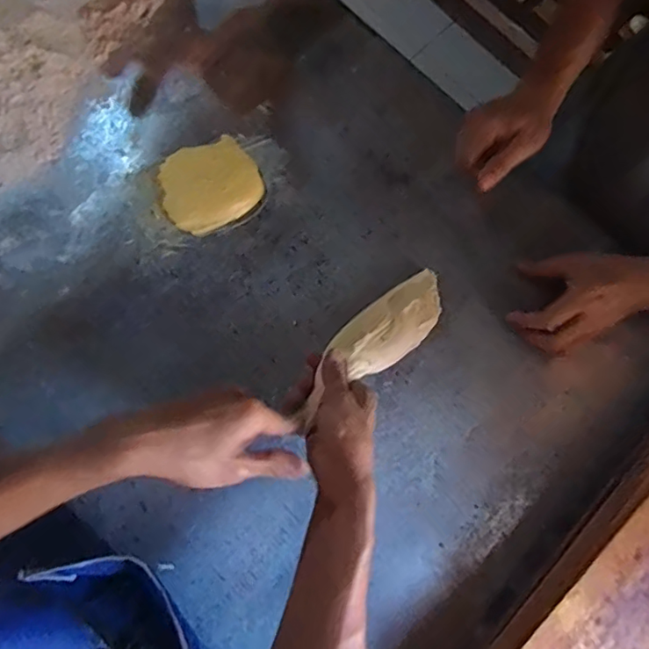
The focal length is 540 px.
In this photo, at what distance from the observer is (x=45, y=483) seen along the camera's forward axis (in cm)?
36.6

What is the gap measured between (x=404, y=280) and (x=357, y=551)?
0.947 feet

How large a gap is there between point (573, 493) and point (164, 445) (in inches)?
16.95

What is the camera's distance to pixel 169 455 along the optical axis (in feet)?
1.26

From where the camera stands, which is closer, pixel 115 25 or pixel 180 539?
pixel 180 539

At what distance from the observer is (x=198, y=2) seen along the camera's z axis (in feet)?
2.21

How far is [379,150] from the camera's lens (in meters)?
0.64

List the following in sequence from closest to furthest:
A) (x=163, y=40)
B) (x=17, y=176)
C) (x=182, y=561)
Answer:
1. (x=182, y=561)
2. (x=17, y=176)
3. (x=163, y=40)

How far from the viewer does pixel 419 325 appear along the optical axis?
58.3cm

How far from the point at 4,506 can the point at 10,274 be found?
302 mm

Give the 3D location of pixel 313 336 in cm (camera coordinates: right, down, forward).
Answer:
(-1.1, 1.3, 58.0)

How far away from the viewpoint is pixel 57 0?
646 mm

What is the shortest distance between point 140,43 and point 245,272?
329mm

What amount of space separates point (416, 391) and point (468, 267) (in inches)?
6.05

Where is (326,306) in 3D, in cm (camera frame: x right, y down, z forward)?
(0.2, -2.0, 59.2)

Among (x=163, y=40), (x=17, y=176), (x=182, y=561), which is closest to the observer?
(x=182, y=561)

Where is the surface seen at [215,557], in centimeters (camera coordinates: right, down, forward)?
(-10.5, 22.5, 53.5)

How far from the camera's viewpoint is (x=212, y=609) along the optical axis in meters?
0.53

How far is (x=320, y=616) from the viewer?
41.7 cm

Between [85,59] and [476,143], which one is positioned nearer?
[476,143]

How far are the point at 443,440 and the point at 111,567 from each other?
336 mm

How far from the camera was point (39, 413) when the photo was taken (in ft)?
1.81
